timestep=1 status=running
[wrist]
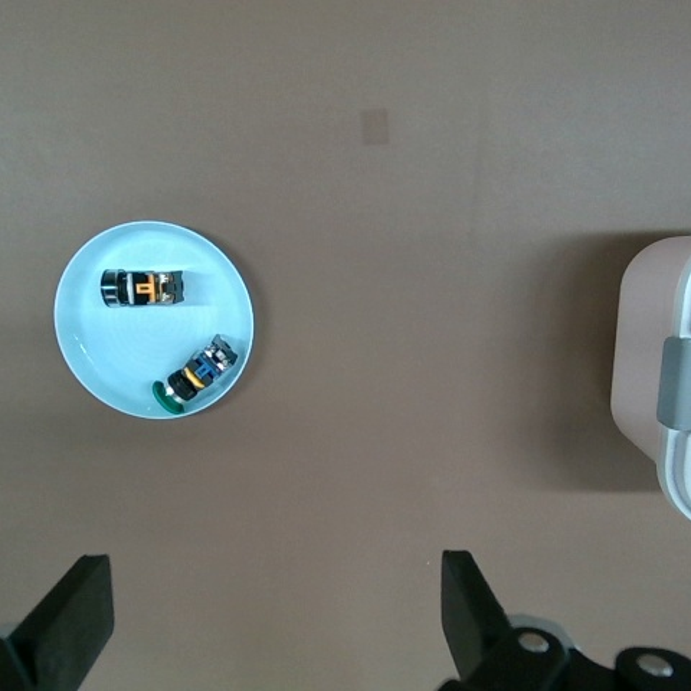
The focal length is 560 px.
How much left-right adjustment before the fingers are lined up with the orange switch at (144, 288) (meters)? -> Looks like 0.140 m left.
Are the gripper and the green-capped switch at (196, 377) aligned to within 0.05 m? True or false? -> false
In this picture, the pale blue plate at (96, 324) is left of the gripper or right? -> Left, no doubt.
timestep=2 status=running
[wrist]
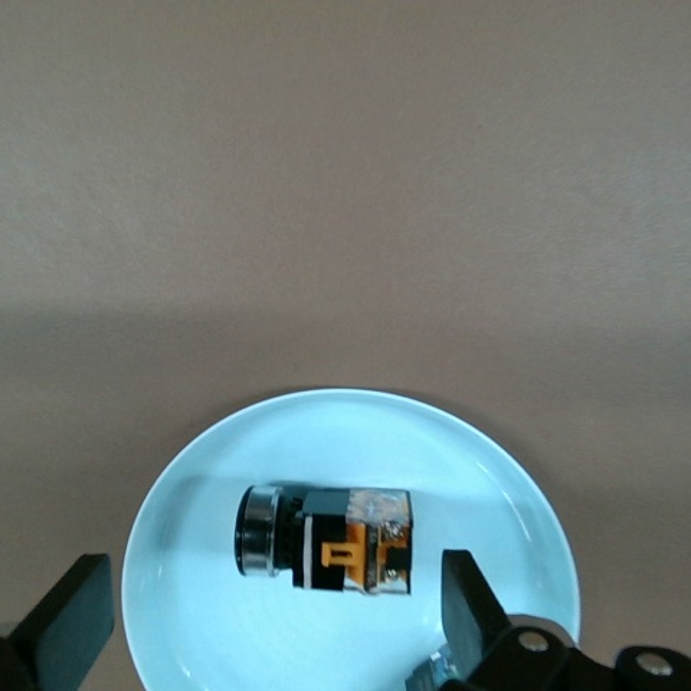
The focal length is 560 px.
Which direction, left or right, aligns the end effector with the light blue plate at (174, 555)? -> The light blue plate at (174, 555)? left.
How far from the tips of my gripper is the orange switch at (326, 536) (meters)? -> My estimate: 0.042 m.
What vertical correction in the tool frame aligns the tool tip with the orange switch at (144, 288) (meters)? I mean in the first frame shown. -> Just 0.089 m up.
